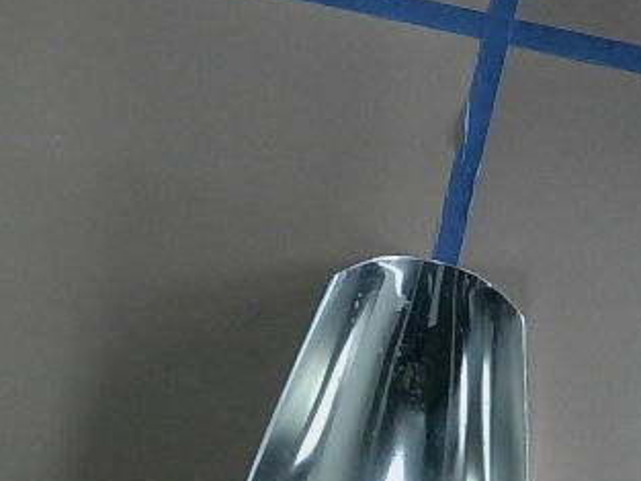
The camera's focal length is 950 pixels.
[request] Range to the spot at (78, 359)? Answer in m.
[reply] 0.370 metres.
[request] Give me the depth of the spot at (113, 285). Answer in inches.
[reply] 14.5 inches.
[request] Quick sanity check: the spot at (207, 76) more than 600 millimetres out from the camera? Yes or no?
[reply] No.
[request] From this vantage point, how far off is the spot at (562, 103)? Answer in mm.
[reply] 351 millimetres.
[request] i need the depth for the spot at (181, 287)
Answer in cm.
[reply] 36.6 centimetres.
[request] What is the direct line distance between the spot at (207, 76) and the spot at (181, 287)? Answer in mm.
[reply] 80 millimetres.
